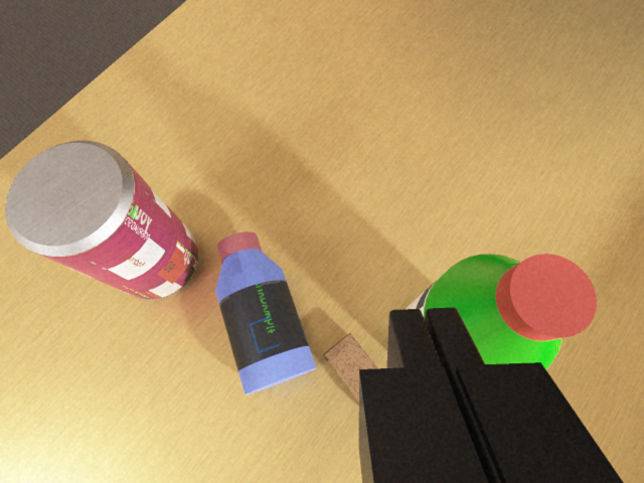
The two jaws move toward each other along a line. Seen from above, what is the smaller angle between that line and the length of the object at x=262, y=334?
72 deg
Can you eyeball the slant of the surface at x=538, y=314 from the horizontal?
0 deg
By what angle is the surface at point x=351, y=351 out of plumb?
90 deg
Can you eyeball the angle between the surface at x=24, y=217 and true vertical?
90 deg
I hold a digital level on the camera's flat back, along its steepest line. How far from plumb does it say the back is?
71 deg
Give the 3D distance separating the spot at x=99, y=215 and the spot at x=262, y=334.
11.5 cm
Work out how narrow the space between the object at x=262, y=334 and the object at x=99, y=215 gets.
2.0 cm
